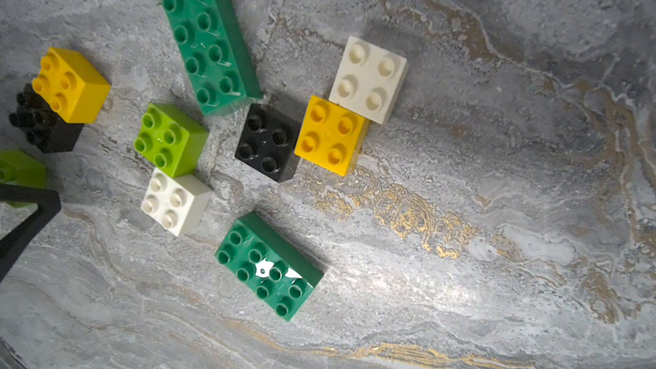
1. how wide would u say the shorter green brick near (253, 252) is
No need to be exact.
4 cm
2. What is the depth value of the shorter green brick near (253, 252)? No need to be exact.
20 cm
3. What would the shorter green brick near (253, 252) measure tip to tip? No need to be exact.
6 cm
